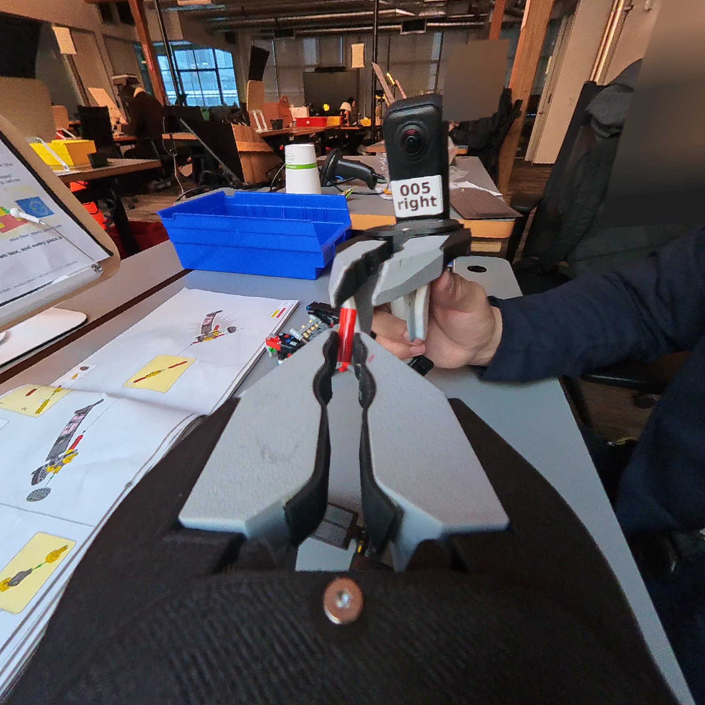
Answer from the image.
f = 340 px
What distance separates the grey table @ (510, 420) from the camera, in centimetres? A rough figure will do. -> 31 centimetres
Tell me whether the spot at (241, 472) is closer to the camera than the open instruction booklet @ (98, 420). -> Yes
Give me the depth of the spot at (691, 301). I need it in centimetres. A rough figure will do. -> 32 centimetres
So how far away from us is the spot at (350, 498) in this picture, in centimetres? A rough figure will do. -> 24 centimetres
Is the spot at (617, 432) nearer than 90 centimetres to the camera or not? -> No
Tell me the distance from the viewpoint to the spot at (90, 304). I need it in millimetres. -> 512 millimetres
